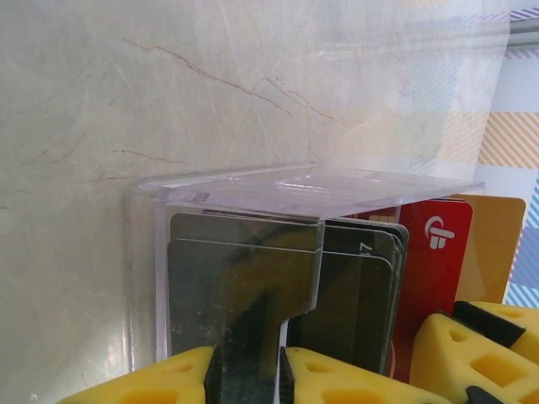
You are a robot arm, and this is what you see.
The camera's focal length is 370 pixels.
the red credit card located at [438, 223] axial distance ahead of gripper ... 3.2 centimetres.
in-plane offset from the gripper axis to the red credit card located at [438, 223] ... Right by 5.7 centimetres / up by 2.5 centimetres.
